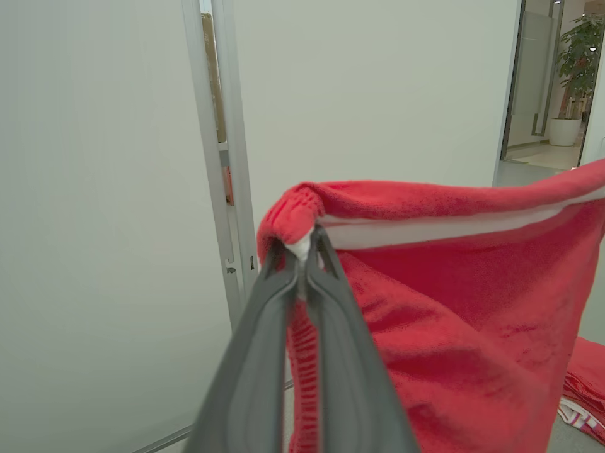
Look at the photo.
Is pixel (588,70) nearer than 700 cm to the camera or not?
yes
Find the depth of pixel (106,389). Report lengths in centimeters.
roughly 64.0 cm
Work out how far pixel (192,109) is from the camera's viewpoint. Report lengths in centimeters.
roughly 56.3 cm
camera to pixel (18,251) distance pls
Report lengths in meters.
roughly 0.493 m
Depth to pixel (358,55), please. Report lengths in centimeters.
roughly 70.4 cm
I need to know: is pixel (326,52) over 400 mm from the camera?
yes
